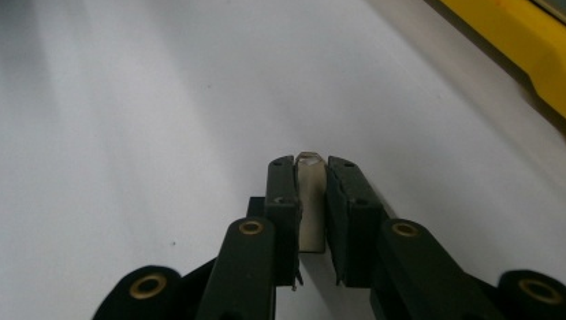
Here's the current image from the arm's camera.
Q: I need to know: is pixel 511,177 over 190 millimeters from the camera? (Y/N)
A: N.
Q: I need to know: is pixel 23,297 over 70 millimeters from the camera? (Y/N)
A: Y.
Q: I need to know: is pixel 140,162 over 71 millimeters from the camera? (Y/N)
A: Y.
